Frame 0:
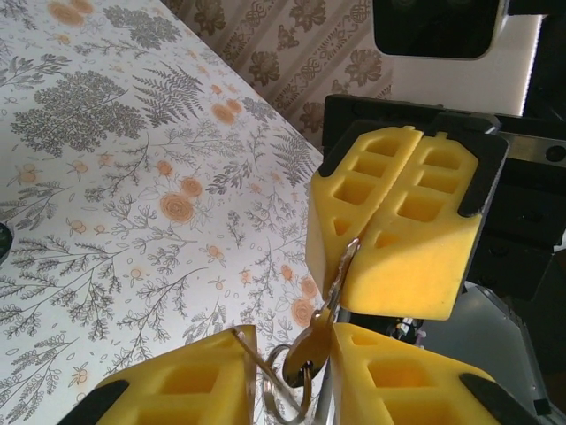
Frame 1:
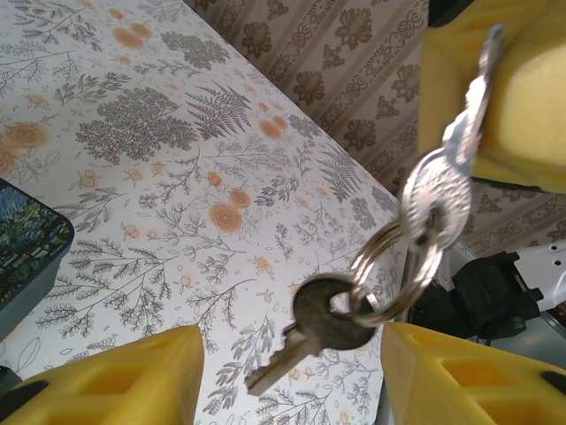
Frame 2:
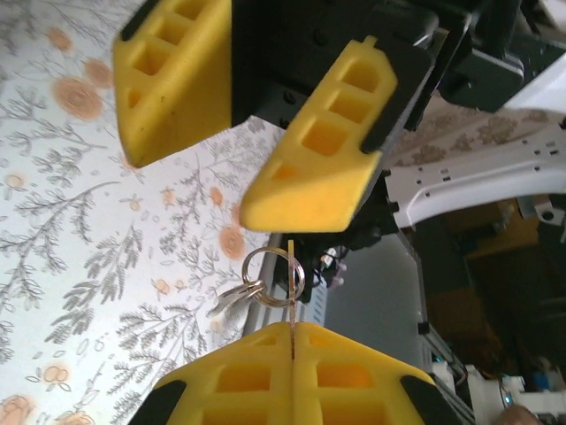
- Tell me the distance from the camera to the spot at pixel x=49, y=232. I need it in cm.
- 24.2 cm
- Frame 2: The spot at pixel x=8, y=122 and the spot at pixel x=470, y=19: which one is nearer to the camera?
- The spot at pixel x=470, y=19
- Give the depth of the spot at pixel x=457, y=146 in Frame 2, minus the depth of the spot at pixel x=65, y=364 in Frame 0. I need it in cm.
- 36.7 cm
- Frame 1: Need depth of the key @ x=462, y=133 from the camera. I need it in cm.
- 6.1 cm
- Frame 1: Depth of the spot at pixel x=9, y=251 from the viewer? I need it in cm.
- 18.6 cm
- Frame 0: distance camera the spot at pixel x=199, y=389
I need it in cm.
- 7.1 cm
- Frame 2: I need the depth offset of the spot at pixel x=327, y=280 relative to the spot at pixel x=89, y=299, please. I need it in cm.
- 28.9 cm
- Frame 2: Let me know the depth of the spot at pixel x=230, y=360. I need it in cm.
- 7.1 cm
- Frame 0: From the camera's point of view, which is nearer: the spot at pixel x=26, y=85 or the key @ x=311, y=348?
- The key @ x=311, y=348
